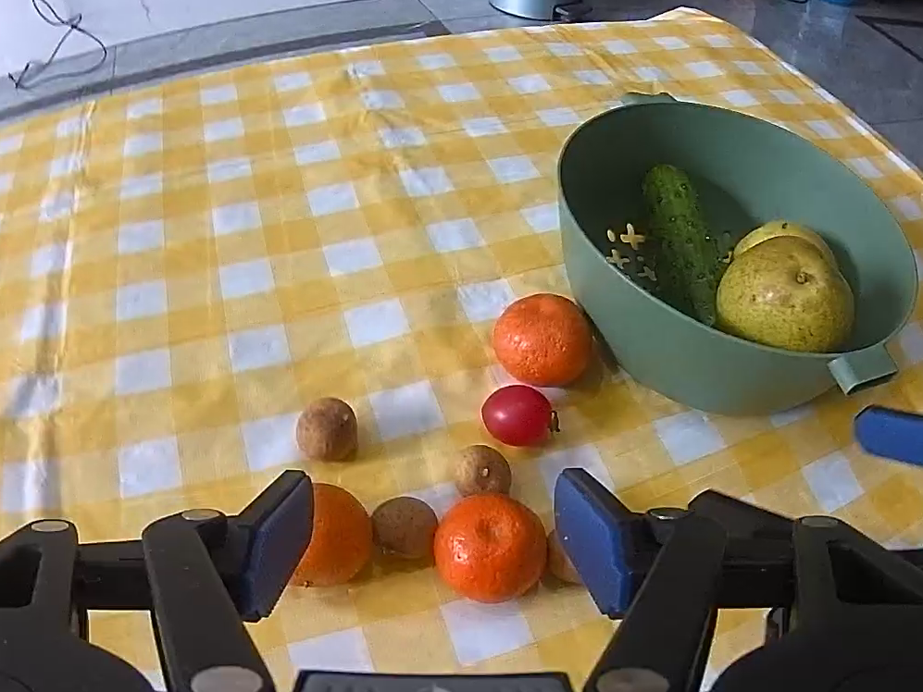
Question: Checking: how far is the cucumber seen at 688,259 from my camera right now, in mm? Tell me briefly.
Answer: About 337 mm from the camera.

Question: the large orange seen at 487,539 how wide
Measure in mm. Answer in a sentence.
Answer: I'd estimate 41 mm.

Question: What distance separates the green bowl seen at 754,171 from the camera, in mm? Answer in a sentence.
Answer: That's 383 mm.

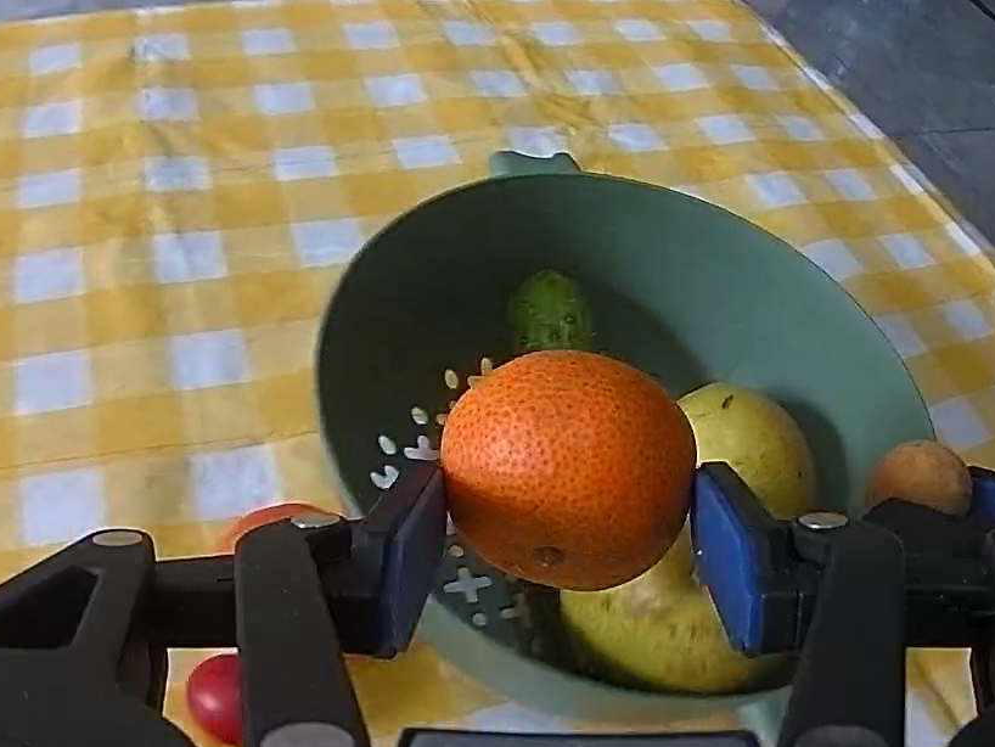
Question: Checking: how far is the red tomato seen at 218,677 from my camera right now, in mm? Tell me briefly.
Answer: About 218 mm from the camera.

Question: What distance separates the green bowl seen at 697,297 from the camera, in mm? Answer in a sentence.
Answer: That's 347 mm.

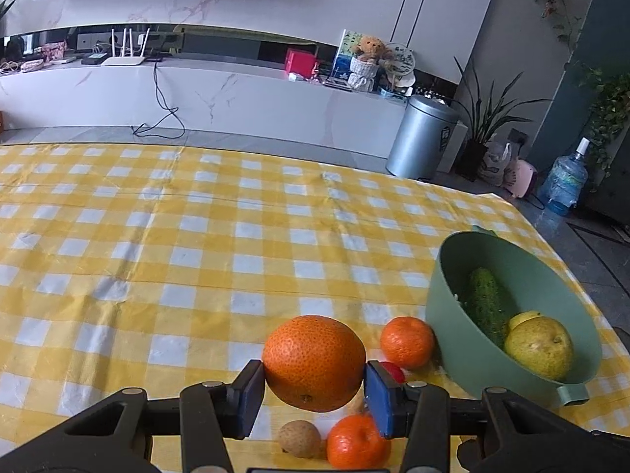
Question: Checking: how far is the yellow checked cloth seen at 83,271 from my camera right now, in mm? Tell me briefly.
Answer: About 290 mm from the camera.

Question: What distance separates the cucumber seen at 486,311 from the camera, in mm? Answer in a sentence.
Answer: That's 327 mm.

